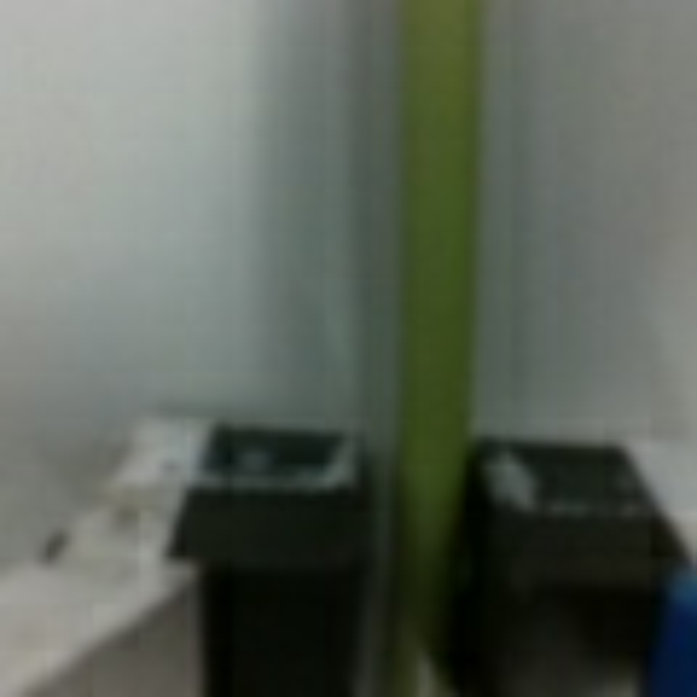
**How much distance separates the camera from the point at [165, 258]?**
2.5 inches.

